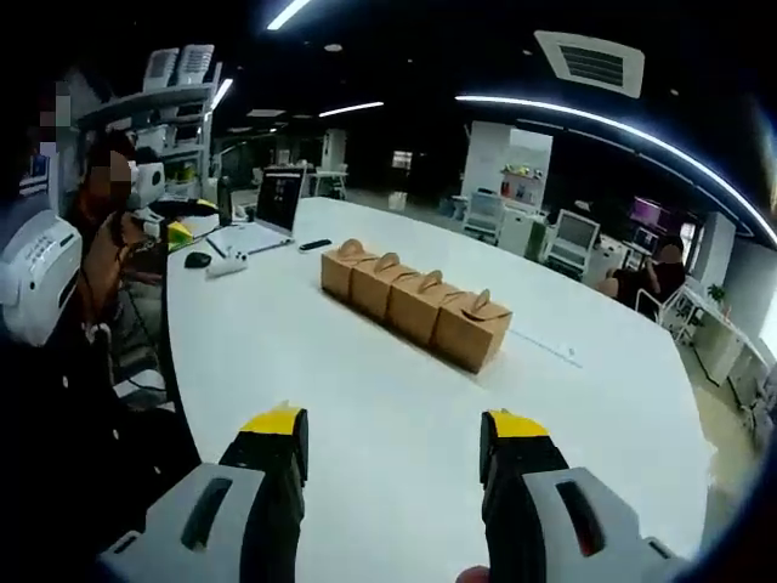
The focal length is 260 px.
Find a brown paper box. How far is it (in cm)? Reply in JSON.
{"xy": [373, 278], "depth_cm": 46.5}
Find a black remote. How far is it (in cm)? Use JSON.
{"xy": [322, 242], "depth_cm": 82.0}
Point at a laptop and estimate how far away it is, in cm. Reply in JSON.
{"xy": [271, 231], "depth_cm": 89.6}
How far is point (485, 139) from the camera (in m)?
4.40
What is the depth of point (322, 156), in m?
5.30
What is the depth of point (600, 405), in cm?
31.4
